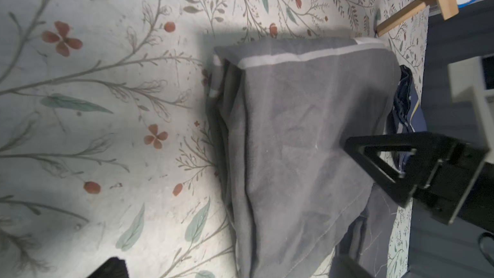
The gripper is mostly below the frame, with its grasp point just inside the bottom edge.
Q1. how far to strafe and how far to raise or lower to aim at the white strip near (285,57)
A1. Right: 1.8 inches, up: 2.7 inches.

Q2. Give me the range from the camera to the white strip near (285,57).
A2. About 6.4 inches.

